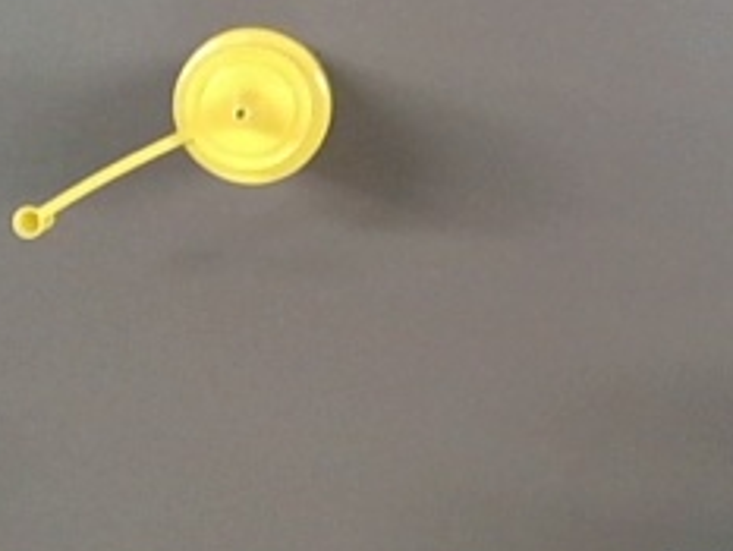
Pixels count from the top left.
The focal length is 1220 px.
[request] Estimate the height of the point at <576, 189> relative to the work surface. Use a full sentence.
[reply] The point at <576, 189> is 0 mm above the work surface.
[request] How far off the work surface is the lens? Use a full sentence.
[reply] The lens's height over the work surface is 511 mm.
